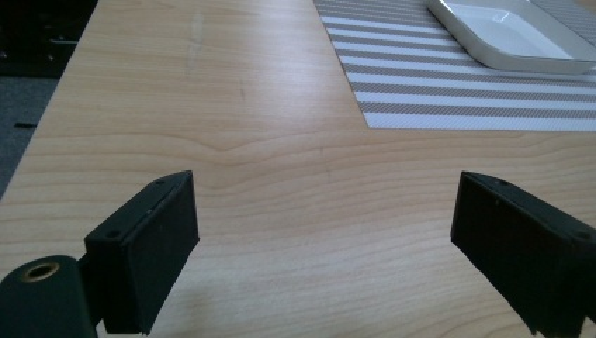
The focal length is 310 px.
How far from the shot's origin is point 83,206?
0.133m

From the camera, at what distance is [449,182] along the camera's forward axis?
0.182 metres

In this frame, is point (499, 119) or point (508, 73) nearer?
point (499, 119)

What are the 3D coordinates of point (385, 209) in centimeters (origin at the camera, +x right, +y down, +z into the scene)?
(4.6, 2.1, 16.2)

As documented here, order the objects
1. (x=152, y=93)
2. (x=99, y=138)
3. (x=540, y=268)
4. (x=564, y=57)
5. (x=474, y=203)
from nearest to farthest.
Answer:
(x=540, y=268)
(x=474, y=203)
(x=99, y=138)
(x=152, y=93)
(x=564, y=57)

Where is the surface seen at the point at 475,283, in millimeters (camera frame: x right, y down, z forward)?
(85, 55, 144)

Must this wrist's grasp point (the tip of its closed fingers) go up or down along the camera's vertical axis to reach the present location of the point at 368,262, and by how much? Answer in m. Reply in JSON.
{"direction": "down", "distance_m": 0.036}

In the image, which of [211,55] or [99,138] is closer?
[99,138]

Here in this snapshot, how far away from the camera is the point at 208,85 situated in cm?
19.8

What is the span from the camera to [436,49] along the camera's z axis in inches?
11.38

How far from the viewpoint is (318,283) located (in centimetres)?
13.1

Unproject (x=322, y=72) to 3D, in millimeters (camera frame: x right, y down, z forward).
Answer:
(18, -73, 230)

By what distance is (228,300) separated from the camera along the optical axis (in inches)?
4.74

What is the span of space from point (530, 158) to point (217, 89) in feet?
0.722

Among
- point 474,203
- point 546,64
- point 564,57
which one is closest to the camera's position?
point 474,203

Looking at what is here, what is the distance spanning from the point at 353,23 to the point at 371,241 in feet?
0.739

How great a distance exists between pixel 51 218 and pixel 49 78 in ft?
4.511

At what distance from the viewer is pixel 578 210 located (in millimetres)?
189

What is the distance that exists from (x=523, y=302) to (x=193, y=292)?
10.8 cm

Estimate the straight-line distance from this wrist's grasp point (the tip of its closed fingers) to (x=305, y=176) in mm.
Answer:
53

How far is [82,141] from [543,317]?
0.192m

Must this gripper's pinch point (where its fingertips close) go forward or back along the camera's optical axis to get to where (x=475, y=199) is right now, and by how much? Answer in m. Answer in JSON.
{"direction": "back", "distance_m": 0.027}

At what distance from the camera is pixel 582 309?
0.212 feet

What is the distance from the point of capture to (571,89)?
289 mm

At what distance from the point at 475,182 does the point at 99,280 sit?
9.7 cm

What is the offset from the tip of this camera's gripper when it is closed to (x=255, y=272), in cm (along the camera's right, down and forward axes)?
(-2.8, 3.6, 1.6)

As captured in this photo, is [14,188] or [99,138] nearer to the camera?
[14,188]
